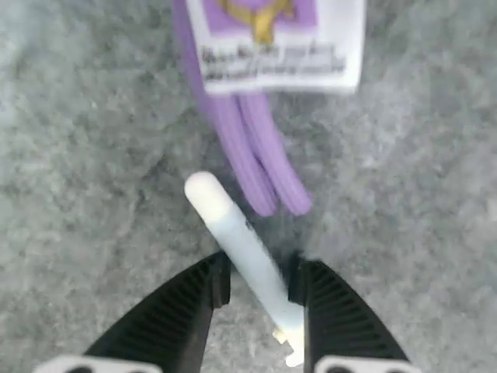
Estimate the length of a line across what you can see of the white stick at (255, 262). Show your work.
Actual size ≈ 1.3 cm
Edges: (239, 273), (270, 254)
Apparent size = √((270 − 239)² + (273 − 254)²) = 36 px
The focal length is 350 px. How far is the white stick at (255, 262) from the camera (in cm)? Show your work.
Depth = focal length × actual size / apparent size = 350 × 1.3 / 36 = 12.6 cm
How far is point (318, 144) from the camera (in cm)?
11.2
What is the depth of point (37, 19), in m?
0.098
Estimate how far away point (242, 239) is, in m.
0.122
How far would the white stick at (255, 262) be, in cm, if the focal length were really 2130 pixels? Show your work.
Depth = focal length × actual size / apparent size = 2130 × 1.3 / 36 = 76.9 cm
